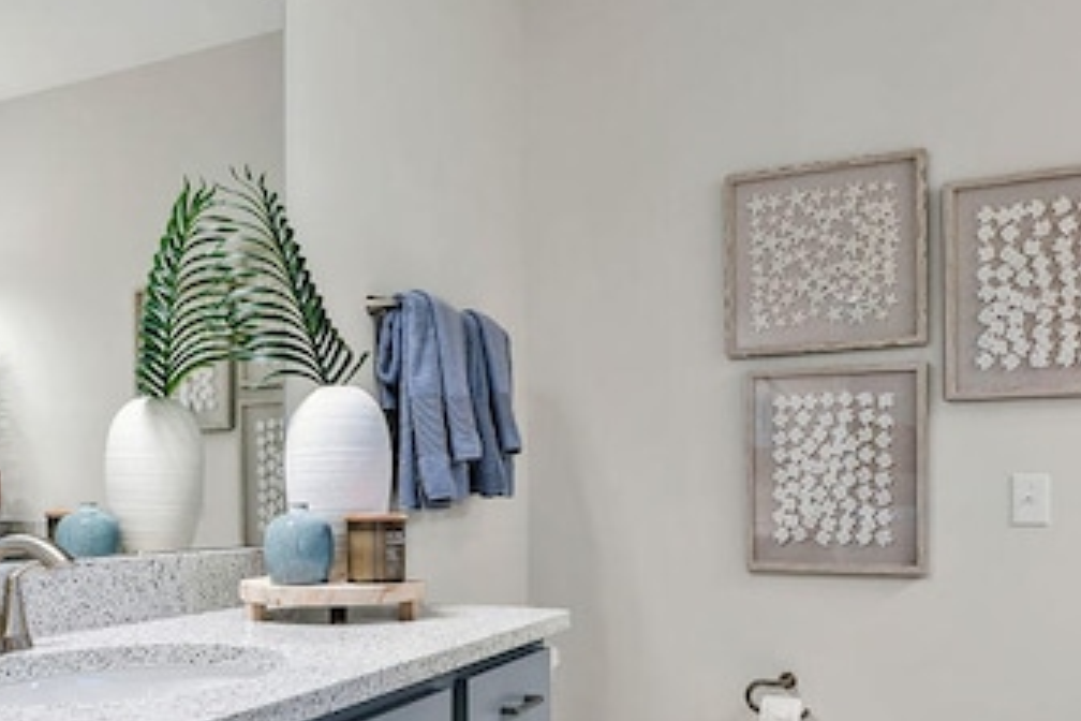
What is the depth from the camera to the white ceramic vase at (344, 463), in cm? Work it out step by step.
Edge pixels: (337, 384), (337, 526)
Physical size across the line of sight ~ 24.5 cm
Size in the image = 526 - 384 = 142 px
Focal length ~ 1010 px
Distance = focal length * physical size / size in the image = 1010 * 24.5 / 142 = 174.3 cm
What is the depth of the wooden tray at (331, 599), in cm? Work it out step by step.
Edge pixels: (239, 598), (424, 602)
Physical size across the line of sight ~ 28.4 cm
Size in the image = sqrt((424 - 239)**2 + (602 - 598)**2) = 185 px
Distance = focal length * physical size / size in the image = 1010 * 28.4 / 185 = 155.0 cm
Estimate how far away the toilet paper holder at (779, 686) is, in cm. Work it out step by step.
Edge pixels: (743, 694), (799, 694)
Physical size across the line of sight ~ 14.5 cm
Size in the image = 799 - 743 = 56 px
Distance = focal length * physical size / size in the image = 1010 * 14.5 / 56 = 261.5 cm
